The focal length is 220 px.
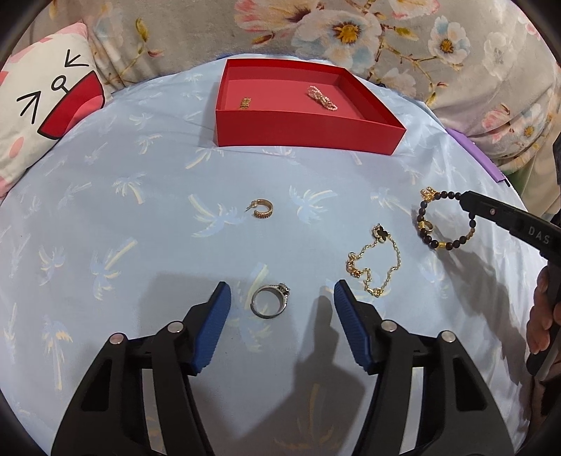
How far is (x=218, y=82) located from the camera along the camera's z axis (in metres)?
0.355

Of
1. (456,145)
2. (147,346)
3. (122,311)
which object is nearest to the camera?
(147,346)

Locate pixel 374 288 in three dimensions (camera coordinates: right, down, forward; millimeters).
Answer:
(67, 43, 138)

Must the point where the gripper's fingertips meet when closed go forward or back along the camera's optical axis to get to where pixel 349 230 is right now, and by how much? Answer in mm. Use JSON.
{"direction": "forward", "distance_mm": 40}

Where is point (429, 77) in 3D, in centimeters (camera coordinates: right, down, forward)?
(43.8, -44.1, 40.1)

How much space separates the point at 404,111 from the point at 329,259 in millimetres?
442

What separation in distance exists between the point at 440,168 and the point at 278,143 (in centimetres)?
27.9

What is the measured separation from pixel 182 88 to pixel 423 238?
466mm

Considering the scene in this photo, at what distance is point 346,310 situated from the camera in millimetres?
95

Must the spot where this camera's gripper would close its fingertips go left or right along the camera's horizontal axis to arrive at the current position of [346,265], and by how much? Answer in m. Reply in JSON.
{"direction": "right", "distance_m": 0.048}

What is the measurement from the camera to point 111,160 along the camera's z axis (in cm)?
19.6

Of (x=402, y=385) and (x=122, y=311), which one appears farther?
(x=122, y=311)

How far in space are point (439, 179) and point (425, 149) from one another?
10.5cm

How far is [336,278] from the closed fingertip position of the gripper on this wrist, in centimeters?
4.0

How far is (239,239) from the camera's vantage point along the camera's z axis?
0.152m

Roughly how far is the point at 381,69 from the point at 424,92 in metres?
0.168

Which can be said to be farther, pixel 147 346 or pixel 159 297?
pixel 159 297

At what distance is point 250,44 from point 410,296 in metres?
0.553

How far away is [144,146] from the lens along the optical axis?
21.9 centimetres

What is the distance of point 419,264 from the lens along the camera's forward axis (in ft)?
0.513

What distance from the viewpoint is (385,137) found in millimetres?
243

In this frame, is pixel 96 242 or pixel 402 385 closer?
pixel 402 385

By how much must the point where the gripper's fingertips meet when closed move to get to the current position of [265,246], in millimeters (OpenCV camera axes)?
(-11, -22, 20)

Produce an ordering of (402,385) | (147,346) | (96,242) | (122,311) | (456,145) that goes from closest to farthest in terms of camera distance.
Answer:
(402,385) → (147,346) → (122,311) → (96,242) → (456,145)

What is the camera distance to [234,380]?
92mm

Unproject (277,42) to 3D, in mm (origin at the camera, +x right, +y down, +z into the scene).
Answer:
(-8, -429, 365)

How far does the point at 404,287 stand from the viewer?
141 mm
